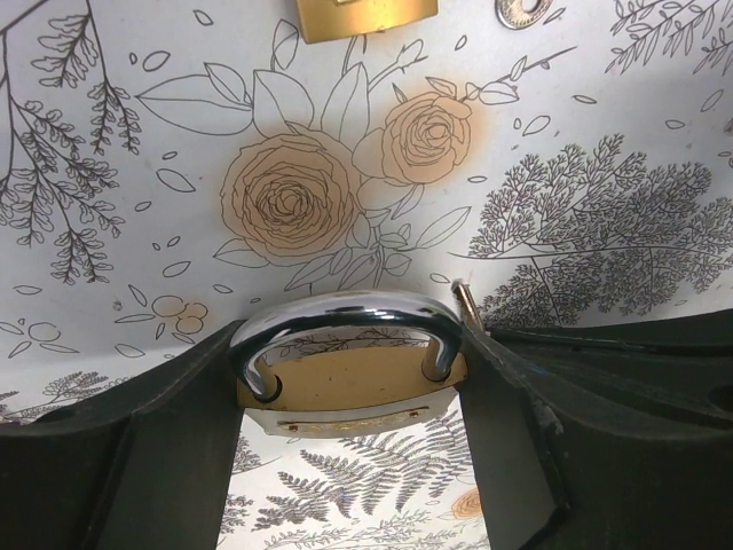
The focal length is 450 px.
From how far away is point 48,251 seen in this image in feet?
0.39

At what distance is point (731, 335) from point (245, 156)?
0.15 meters

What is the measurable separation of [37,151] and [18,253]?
0.03 m

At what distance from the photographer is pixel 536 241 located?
156 mm

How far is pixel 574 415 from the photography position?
0.07m

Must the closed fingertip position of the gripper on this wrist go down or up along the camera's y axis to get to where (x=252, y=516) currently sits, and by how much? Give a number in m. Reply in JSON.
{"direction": "down", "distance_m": 0.029}

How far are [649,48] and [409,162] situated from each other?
0.07 meters

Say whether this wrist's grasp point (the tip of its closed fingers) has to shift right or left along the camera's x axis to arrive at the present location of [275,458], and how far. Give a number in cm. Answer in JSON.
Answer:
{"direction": "left", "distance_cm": 1.9}

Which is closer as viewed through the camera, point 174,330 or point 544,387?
point 544,387

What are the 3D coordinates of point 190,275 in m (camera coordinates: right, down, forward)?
(-0.050, -0.001, 0.133)

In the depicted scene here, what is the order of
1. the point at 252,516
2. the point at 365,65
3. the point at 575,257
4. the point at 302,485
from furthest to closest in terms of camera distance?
the point at 302,485, the point at 575,257, the point at 365,65, the point at 252,516

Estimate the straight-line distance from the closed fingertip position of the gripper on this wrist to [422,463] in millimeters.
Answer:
116

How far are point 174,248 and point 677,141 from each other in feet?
0.53

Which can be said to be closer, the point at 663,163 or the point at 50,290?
the point at 50,290

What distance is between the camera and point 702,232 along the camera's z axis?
17.3 cm

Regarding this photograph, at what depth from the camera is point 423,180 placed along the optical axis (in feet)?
0.43

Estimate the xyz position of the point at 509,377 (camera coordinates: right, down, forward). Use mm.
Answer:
(31, 20, 92)

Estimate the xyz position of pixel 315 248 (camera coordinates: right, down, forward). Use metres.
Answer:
(-0.013, -0.009, 0.137)

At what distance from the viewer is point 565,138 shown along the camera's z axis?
134 mm

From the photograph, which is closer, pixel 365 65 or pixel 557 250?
pixel 365 65

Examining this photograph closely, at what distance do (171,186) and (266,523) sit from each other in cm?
8.6

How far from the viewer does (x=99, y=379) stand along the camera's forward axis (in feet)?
0.49

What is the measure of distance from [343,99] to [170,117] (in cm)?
4.2

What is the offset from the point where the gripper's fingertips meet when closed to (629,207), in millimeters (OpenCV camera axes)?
(97, -43, 8)

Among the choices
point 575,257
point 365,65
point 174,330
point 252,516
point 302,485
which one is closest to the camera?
point 252,516

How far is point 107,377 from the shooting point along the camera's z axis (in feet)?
0.49

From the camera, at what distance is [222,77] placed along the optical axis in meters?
0.10
